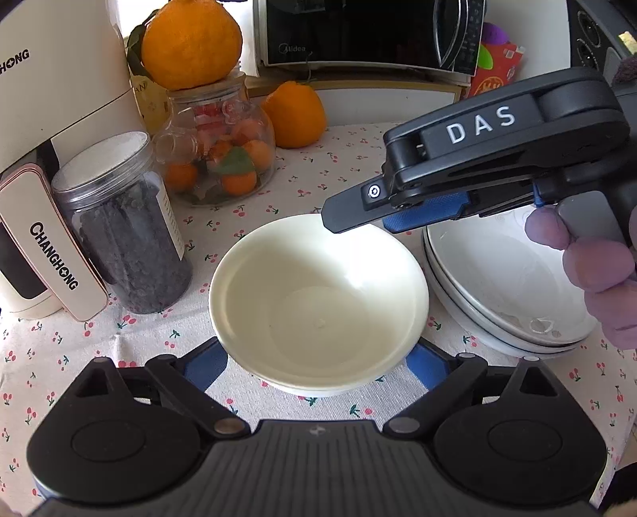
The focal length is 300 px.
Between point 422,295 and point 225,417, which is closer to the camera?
point 225,417

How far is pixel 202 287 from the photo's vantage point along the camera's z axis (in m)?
0.22

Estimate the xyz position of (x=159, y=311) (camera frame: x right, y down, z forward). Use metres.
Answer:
(-0.119, 0.032, 0.201)

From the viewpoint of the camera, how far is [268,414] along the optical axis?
15.7 cm

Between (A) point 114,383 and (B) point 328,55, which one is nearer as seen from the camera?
(A) point 114,383

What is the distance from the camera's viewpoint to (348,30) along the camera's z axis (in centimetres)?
32.9

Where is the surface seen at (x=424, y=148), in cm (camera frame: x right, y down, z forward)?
(3.1, -3.5, 7.6)

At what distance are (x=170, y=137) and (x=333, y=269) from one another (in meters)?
0.19

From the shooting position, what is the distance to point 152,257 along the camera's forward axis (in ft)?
0.58

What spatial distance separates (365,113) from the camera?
0.48 metres

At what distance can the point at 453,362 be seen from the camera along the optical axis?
0.321ft

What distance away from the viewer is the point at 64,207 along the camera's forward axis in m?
0.12

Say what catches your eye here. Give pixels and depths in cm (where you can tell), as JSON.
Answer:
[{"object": "white air fryer", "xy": [43, 131]}, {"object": "cream bowl", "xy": [318, 302], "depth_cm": 17.7}, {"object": "large orange", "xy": [191, 43], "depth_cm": 16.6}, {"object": "microwave", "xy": [370, 34], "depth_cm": 34.4}]

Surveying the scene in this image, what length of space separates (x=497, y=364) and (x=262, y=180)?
284 mm

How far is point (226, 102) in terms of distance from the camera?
0.24 m

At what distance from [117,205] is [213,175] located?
0.15 meters

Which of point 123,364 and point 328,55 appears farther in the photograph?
point 328,55

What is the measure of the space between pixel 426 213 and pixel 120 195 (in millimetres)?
169
